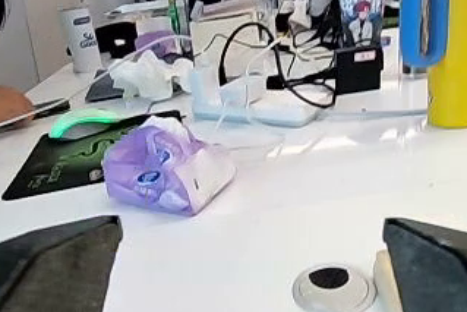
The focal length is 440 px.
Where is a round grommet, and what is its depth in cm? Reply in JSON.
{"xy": [328, 290], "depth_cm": 31.3}
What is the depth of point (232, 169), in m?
0.497
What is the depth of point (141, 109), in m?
0.815
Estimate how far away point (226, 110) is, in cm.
67.7
